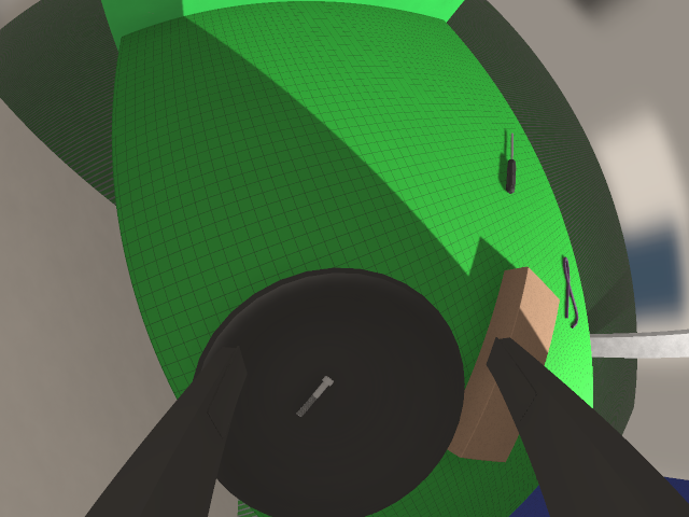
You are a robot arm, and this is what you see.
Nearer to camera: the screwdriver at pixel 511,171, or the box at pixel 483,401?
box

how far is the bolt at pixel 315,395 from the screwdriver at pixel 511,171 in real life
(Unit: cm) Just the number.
34.0

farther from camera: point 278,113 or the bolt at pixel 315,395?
point 278,113

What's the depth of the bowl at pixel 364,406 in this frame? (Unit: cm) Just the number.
19.4

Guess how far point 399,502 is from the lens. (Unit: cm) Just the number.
18.9

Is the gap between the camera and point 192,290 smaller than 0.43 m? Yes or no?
Yes.

